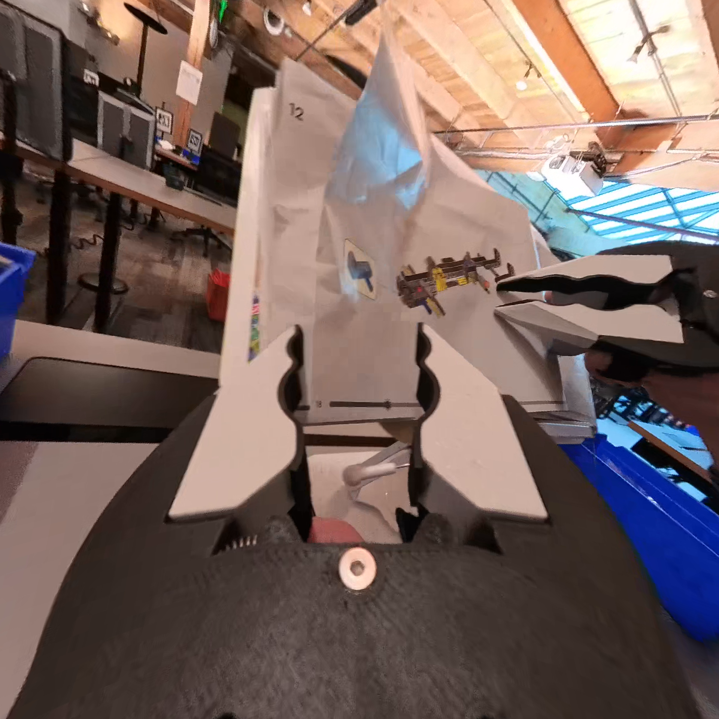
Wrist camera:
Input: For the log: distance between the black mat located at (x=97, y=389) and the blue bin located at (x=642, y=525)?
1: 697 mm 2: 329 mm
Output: 1
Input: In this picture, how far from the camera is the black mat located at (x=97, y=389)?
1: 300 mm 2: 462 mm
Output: 1
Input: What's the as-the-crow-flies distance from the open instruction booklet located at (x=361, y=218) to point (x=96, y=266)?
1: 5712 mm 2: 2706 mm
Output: 2
